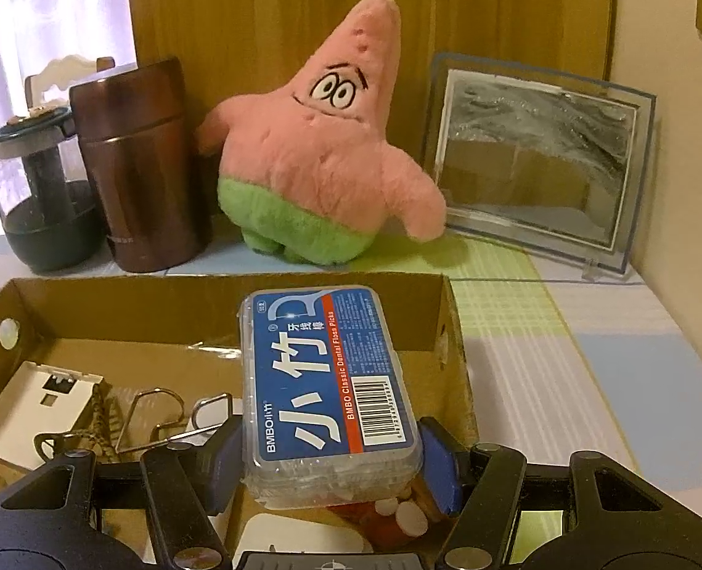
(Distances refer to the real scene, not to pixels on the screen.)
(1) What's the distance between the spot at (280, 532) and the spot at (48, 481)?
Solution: approx 0.139 m
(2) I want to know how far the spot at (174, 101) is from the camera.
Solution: Its depth is about 0.365 m.
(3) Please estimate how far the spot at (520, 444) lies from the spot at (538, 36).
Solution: About 0.395 m.
